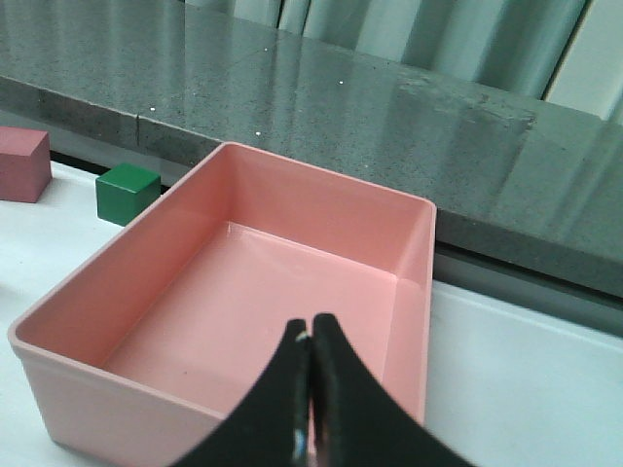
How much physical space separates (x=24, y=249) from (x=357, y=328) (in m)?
0.33

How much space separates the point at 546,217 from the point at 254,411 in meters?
0.55

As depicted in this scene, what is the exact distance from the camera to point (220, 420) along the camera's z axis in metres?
0.25

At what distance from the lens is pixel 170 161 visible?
563 millimetres

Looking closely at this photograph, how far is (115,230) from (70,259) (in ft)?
0.20

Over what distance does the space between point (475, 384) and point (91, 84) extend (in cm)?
54.3

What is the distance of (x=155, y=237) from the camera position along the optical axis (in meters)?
0.40

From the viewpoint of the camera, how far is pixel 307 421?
7.5 cm

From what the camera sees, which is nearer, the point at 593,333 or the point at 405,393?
the point at 405,393

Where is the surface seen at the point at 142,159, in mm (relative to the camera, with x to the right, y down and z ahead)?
(-197, -75, 572)

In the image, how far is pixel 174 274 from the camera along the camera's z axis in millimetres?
465

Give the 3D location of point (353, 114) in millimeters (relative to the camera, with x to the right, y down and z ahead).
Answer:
(67, -160, 712)

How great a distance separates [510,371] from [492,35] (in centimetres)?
78.4

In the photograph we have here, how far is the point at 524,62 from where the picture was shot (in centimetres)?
102.5

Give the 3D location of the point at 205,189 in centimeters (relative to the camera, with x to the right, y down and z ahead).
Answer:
(-10.4, -3.3, 48.5)

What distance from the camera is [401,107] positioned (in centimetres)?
78.9

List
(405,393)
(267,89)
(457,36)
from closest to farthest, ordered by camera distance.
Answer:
(405,393), (267,89), (457,36)

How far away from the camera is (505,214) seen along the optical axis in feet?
1.75

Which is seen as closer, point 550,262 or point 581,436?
point 581,436

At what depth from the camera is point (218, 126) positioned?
56.5cm

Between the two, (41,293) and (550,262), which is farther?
(550,262)

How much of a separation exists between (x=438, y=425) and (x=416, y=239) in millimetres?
186

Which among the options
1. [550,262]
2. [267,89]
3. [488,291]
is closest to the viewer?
[550,262]
